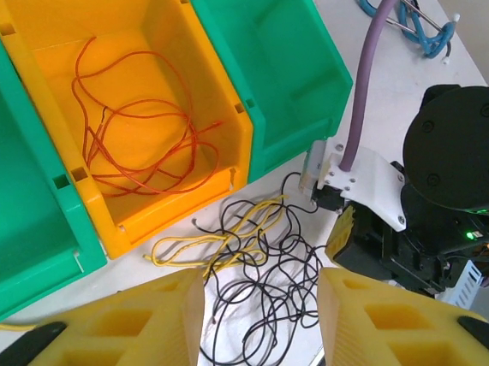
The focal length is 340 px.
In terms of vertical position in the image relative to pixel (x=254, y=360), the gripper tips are further up.
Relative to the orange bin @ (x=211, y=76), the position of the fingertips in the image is lower.
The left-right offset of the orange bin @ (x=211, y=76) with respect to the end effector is 1.3 inches to the left.
